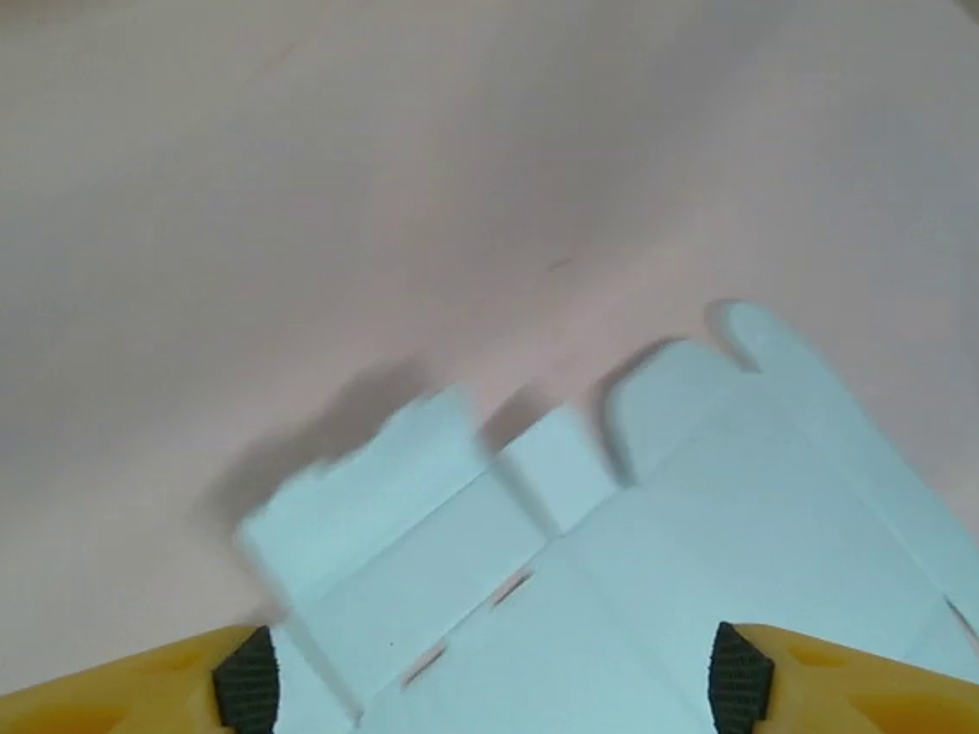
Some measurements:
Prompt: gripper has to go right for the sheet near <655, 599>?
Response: yes

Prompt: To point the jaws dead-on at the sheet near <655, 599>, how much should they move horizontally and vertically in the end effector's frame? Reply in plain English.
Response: The alignment correction needed for the sheet near <655, 599> in the gripper's frame is 6.9cm to the right and 12.3cm down.

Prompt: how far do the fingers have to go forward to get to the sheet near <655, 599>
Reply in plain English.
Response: Measured along the approach axis, the fingertips are short of the sheet near <655, 599> by 15.2cm.

